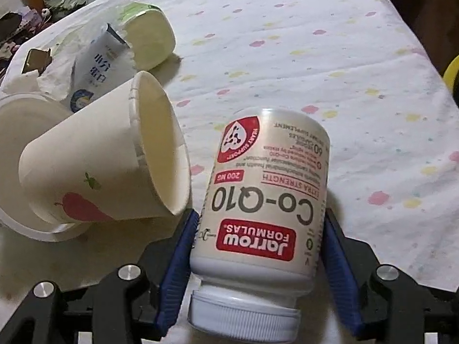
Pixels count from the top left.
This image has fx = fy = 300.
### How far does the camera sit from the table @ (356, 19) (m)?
0.222 m or so.

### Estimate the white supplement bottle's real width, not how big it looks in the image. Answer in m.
Just about 0.042 m.

